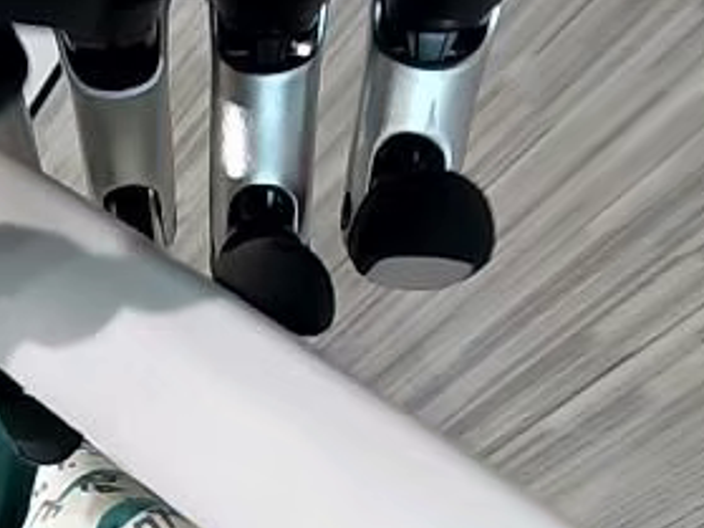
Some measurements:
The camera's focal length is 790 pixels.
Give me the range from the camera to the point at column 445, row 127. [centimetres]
approximately 13.4 centimetres
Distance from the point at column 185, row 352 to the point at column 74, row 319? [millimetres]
approximately 15 millimetres
